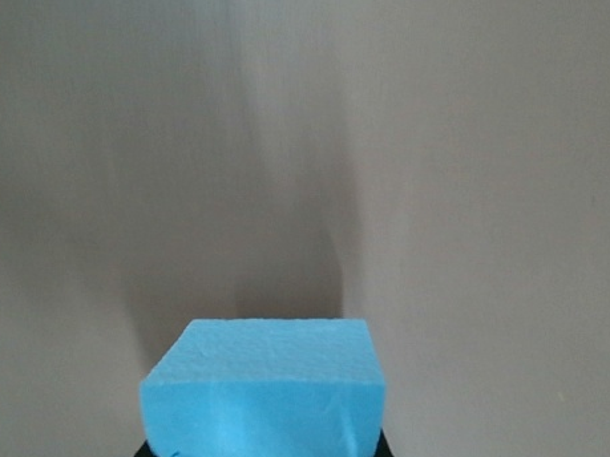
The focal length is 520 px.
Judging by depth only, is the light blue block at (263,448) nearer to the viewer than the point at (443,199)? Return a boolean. True
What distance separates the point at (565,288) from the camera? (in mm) 207 millimetres
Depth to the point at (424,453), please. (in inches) 8.2 inches
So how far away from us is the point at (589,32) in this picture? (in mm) 194 millimetres
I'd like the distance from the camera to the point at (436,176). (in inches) 7.6 inches
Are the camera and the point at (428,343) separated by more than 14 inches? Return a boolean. False
